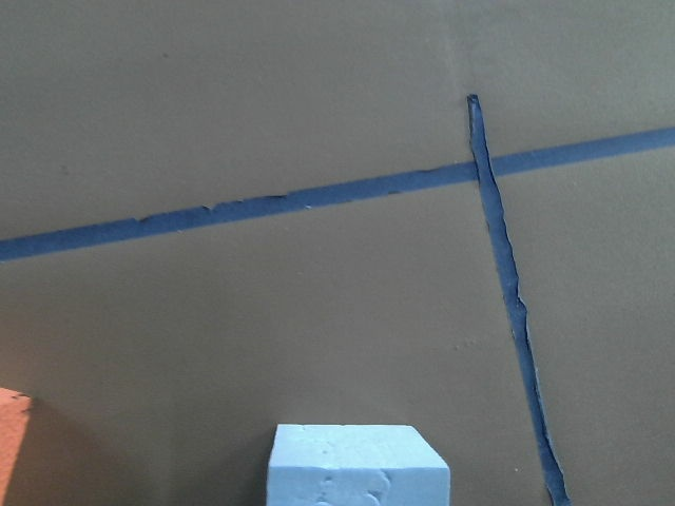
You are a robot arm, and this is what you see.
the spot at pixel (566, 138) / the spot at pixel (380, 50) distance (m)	0.103
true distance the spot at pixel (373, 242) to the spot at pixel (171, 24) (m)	0.143
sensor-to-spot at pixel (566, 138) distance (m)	0.246
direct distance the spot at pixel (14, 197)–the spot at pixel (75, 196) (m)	0.027
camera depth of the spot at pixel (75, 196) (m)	0.222
